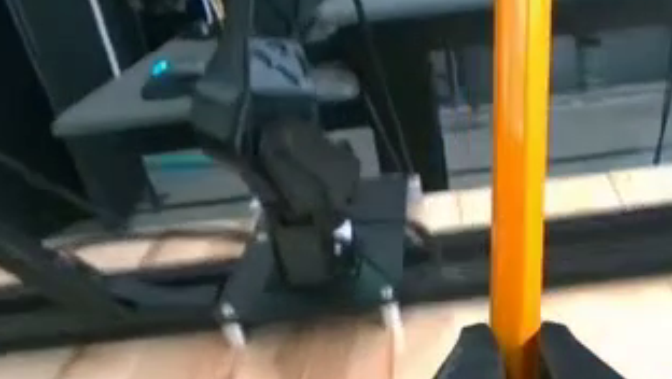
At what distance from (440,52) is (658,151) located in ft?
6.72

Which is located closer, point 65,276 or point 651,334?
point 651,334

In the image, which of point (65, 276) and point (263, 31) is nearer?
point (263, 31)

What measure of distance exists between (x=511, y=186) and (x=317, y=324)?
1.314 ft

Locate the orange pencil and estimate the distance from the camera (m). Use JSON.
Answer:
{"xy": [518, 102], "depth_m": 0.094}

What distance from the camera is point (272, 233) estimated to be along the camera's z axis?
1.584 feet

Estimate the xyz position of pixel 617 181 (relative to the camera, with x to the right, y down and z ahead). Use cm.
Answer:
(25.0, -0.7, 59.6)

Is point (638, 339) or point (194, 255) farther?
point (194, 255)

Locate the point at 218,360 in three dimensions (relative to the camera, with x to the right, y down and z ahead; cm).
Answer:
(-7.4, 11.2, 46.6)

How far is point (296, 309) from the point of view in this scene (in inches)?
18.27

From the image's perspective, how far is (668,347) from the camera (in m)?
0.38

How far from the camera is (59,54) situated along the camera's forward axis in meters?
2.78

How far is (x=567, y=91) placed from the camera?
3.47 m

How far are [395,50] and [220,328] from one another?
40.7 centimetres

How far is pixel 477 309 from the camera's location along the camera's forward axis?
1.512ft

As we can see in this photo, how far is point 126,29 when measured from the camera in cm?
315.5

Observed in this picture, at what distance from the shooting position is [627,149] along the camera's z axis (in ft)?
8.71

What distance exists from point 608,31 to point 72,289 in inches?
23.02
